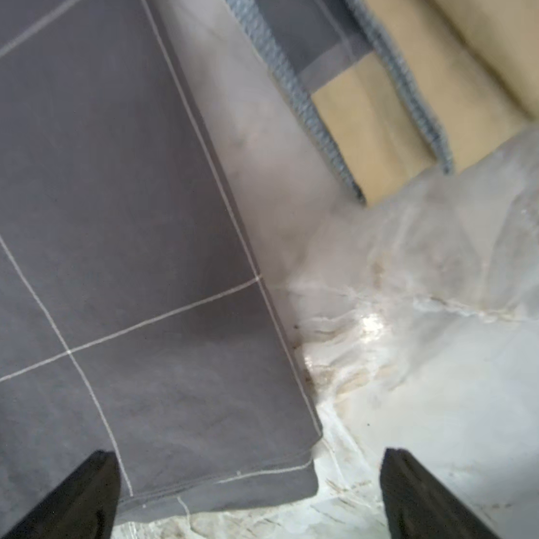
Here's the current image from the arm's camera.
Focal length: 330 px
side offset from the fingertips to the dark grey cloth at (38, 292):
Left 86 millimeters
fingertip plane to the dark grey cloth at (38, 292):
51 millimeters
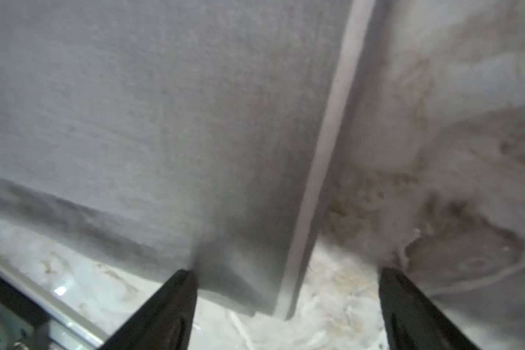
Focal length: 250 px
side offset from the fingertips to the dark grey cloth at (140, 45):
Left 40 millimeters
fingertip plane to the dark grey cloth:
6 millimeters
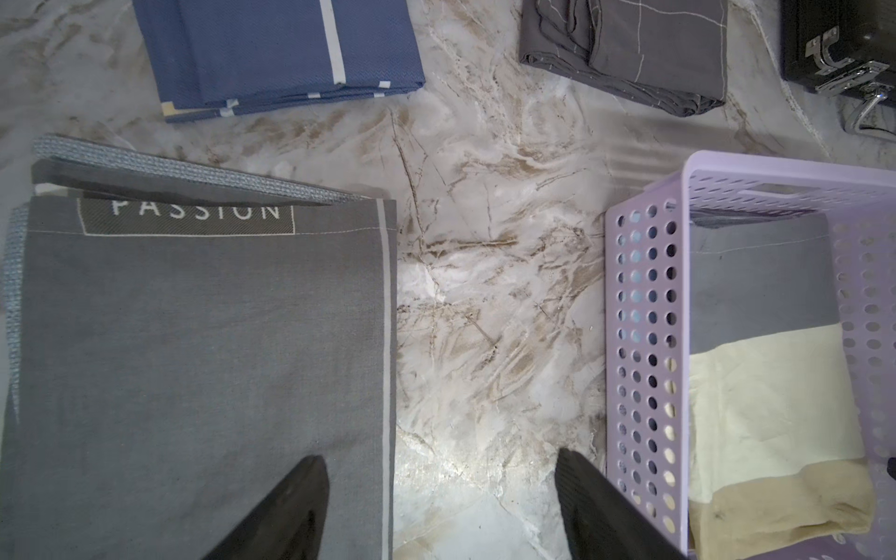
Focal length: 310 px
side offset from the fingertips to the dark grey cloth at (645, 49):
Right 176 millimeters
fingertip plane to the dark grey cloth at (645, 49):
268 millimeters
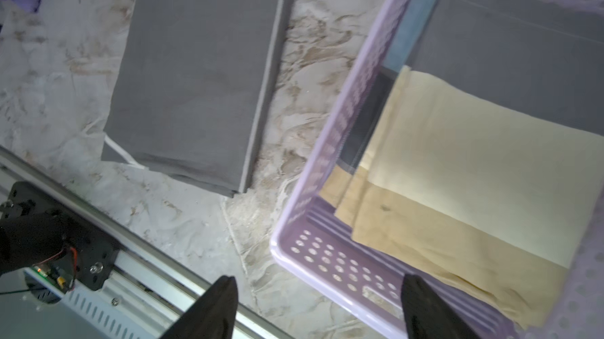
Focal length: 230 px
side offset from the fingertips to the dark grey cloth at (195, 85):
Left 171 millimeters
fingertip plane to the basket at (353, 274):
88 millimeters
